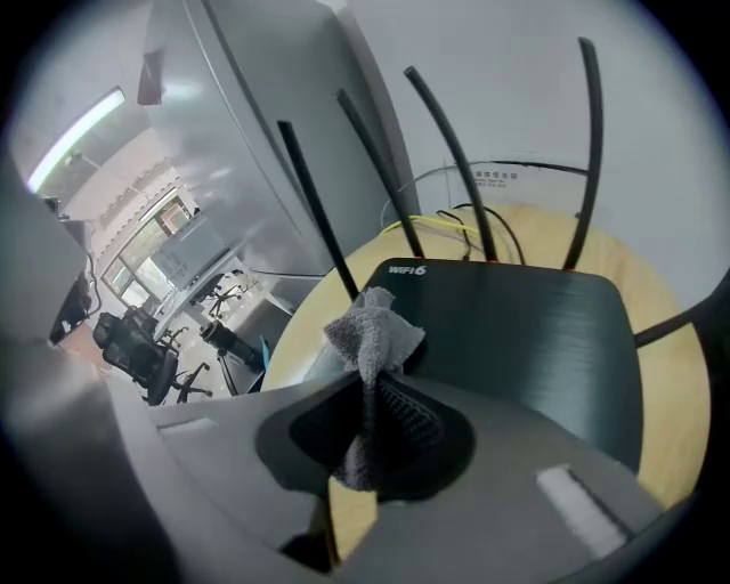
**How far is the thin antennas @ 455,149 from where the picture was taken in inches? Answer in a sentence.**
The thin antennas @ 455,149 lies at roughly 4.2 in from the camera.

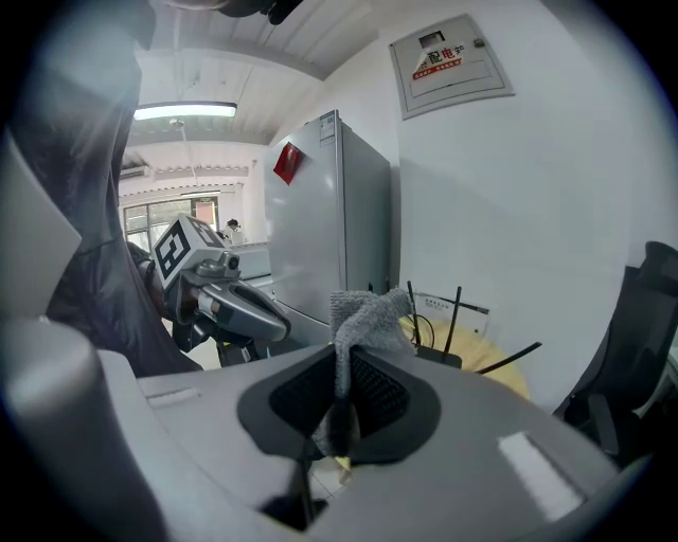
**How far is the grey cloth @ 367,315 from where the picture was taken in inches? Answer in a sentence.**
The grey cloth @ 367,315 lies at roughly 4.2 in from the camera.

